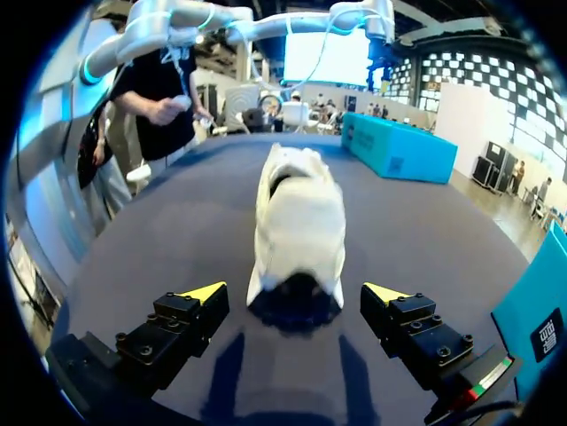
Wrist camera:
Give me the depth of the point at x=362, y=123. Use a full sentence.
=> The point at x=362, y=123 appears at a camera distance of 0.51 m.
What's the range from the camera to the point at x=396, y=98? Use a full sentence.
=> The camera is separated from the point at x=396, y=98 by 4.83 m.
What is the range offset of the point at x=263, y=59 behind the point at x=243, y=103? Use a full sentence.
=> Measured from the camera, the point at x=263, y=59 sits behind the point at x=243, y=103 by 1.77 m.
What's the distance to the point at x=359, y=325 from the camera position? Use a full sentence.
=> Seen from the camera, the point at x=359, y=325 lies at a depth of 0.15 m.
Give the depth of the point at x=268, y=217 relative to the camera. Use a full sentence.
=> Measured from the camera, the point at x=268, y=217 is 0.11 m away.
